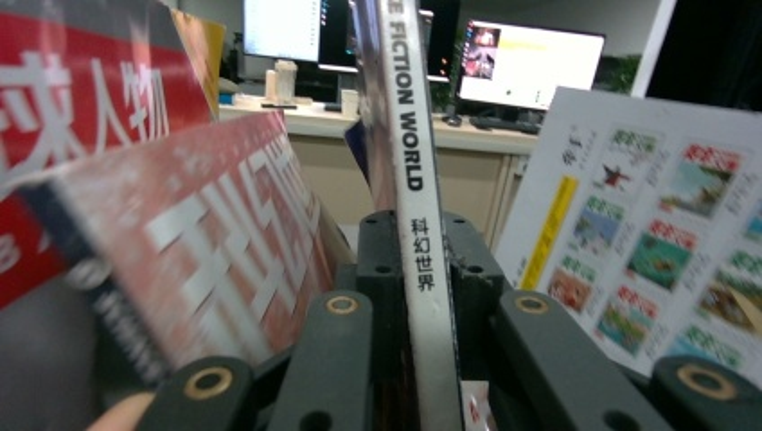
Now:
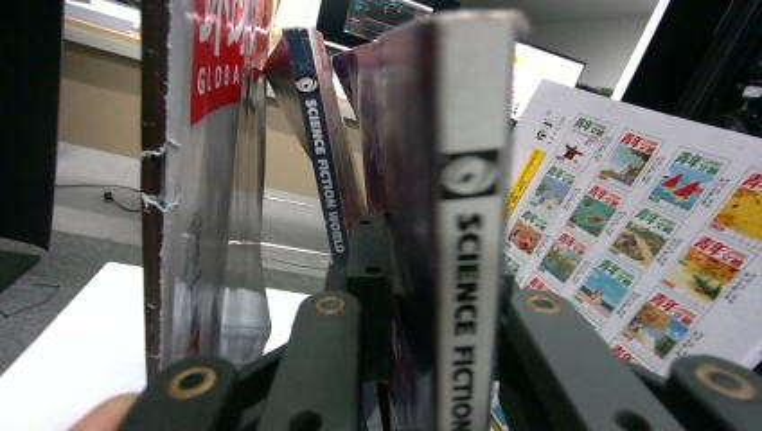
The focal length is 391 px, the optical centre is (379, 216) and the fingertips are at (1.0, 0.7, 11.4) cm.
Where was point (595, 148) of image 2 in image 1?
[647, 168]
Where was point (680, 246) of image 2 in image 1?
out of view
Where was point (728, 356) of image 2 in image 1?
out of view
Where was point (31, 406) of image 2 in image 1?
out of view
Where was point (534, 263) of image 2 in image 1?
[588, 325]
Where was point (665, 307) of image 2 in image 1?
out of view
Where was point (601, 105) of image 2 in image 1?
[644, 110]
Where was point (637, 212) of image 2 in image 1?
[727, 256]
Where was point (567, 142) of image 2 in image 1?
[605, 164]
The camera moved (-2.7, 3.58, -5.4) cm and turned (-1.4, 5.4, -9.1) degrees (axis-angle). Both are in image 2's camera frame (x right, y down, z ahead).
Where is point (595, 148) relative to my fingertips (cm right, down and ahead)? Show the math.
Same point in image 1: (647, 168)
Lens distortion: small
With the camera's turn undone = (647, 168) rotated by (1.4, -5.4, 9.1) degrees = (601, 199)
Shift in y = 199 − 148 = 51 px
Pixels from centre = 199 − 216 = -17 px
Depth = (focal length × move down − pixels from centre × move ahead) / shift = (391 × 3.58 − (-17) × (-5.4)) / 51 = (1399.78 − 91.8) / 51 = 1307.98 / 51 = 25.6 cm
Right of the camera = (x − centre x) × depth / focal length = (595 − 379) × 25.6 / 391 = 14.1 cm
Down from the camera = (y − centre y) × depth / focal length = (148 − 216) × 25.6 / 391 = -4.5 cm
Offset = (right, down, depth) − fingertips = (14.1, -4.5, 25.6) − (1.0, 0.7, 11.4) = (13.1, -5.2, 14.2) cm
Between the fingers? no
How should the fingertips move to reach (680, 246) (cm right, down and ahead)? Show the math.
Same point in image 1: out of view, so can't triangulate
Depth ≈ 20.4 cm
Right of the camera = (x − centre x) × depth / focal length = (680 − 379) × 20.4 / 391 = 15.7 cm
Down from the camera = (y − centre y) × depth / focal length = (246 − 216) × 20.4 / 391 = 1.6 cm
Offset = (right, down, depth) − fingertips = (15.7, 1.6, 20.4) − (1.0, 0.7, 11.4) = (14.7, 0.9, 9.0) cm
Between the fingers? no
